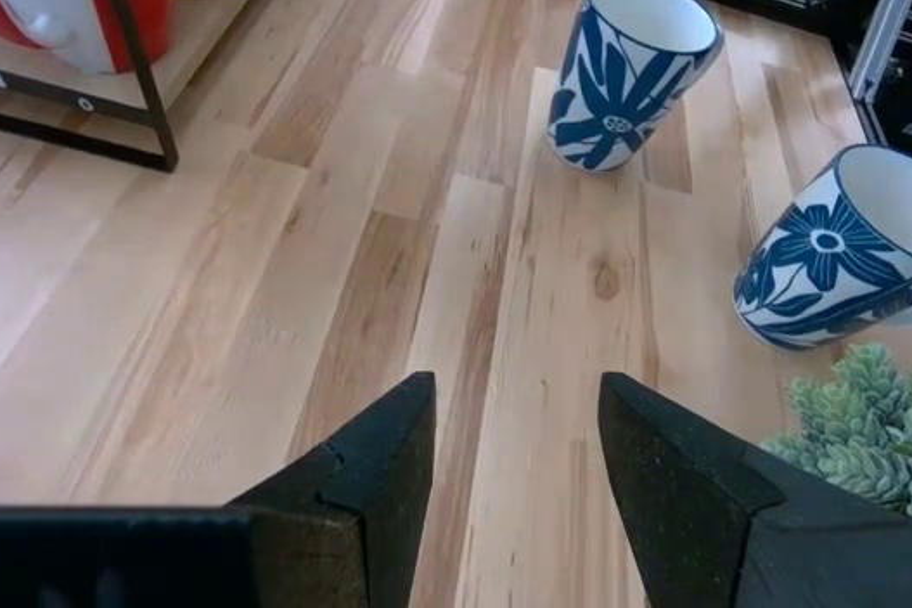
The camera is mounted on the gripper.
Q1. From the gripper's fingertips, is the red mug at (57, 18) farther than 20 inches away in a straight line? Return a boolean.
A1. False

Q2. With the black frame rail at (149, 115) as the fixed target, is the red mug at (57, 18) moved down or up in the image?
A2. down

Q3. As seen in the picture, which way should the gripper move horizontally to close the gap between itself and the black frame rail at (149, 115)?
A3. left

